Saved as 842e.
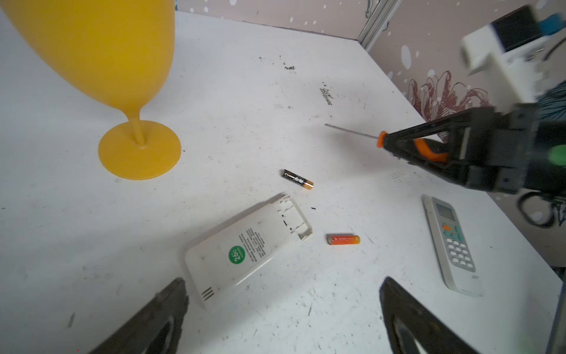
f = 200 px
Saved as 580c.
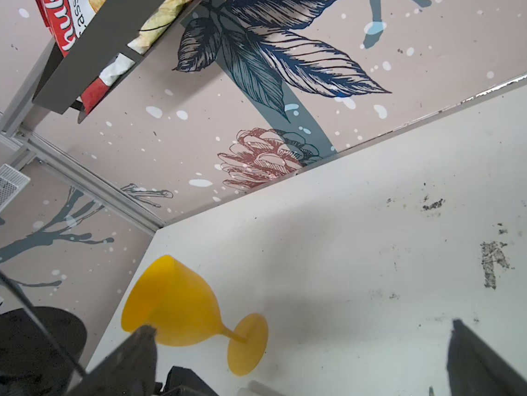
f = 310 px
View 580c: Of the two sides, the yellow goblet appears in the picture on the left.
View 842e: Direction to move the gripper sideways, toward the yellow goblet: left.
